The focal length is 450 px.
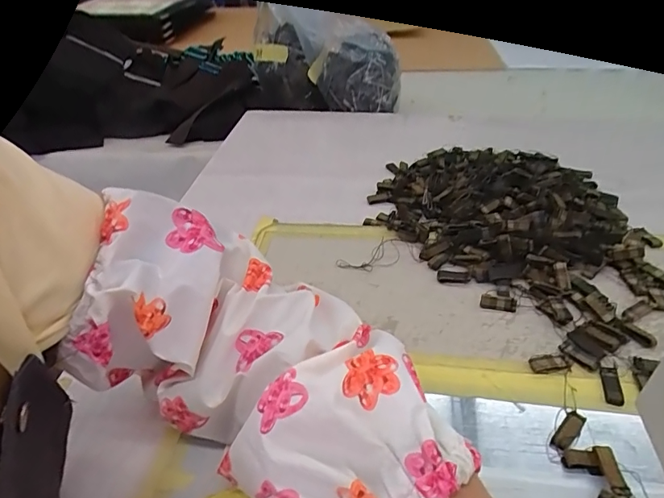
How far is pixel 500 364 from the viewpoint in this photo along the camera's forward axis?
30.8 cm

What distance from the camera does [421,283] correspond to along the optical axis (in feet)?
1.235

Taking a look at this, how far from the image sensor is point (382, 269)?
1.277 feet

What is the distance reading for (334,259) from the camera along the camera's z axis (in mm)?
402

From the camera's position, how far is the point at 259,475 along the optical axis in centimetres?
20.1

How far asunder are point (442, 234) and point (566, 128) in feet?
1.219

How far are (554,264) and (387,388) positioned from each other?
0.228 m

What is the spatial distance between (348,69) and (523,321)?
18.52 inches

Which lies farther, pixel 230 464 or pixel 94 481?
pixel 94 481

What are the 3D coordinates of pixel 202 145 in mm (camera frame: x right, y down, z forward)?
(-205, -164, 720)

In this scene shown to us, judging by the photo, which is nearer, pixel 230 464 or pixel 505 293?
pixel 230 464

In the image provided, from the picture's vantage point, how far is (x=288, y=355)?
0.763 ft

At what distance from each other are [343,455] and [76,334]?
0.469 ft

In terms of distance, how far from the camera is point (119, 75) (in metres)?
0.866

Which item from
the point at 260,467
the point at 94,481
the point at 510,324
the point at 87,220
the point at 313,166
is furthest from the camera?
the point at 313,166

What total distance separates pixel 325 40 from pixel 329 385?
2.056ft

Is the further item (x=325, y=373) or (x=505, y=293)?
(x=505, y=293)

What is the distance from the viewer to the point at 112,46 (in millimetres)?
909

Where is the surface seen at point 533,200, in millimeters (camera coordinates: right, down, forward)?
(196, -47, 441)

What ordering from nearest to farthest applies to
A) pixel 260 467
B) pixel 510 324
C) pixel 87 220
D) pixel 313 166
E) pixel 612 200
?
1. pixel 260 467
2. pixel 87 220
3. pixel 510 324
4. pixel 612 200
5. pixel 313 166

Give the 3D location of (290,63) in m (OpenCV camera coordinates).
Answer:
(-0.065, -0.290, 0.709)

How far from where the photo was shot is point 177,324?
0.235 meters

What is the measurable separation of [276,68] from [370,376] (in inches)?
24.23
